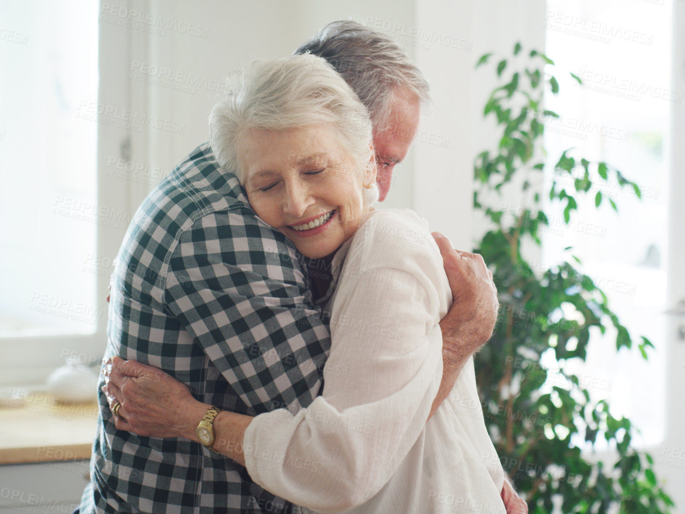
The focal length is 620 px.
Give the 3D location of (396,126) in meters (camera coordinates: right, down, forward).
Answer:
(0.11, -0.27, 1.26)

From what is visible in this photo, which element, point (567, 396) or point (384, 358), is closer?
point (384, 358)

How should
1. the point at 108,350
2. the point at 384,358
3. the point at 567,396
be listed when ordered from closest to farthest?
1. the point at 384,358
2. the point at 108,350
3. the point at 567,396

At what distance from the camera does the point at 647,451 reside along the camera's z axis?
2701 millimetres

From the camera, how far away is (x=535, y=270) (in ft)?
8.41

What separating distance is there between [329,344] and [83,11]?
2006mm

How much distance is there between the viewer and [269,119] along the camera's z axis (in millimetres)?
886

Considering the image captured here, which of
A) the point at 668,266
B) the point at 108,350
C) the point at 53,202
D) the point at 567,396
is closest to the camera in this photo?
the point at 108,350

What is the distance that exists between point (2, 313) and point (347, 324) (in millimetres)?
1950

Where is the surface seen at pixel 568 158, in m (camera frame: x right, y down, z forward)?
(0.66, -0.29, 1.83)

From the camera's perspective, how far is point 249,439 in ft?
2.77

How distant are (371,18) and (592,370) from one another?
179 cm

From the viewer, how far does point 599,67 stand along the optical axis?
2.65 meters

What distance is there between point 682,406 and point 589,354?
0.49 m

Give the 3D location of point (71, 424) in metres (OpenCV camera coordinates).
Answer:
(-0.84, 0.52, 1.92)

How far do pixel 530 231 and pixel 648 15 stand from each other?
1.42m

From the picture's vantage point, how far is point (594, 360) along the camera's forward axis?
273cm

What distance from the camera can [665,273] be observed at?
276cm

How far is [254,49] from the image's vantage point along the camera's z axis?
7.79 feet

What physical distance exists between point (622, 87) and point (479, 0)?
757 mm

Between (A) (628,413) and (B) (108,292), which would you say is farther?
(A) (628,413)

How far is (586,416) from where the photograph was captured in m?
2.06

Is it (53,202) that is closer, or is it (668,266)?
(53,202)
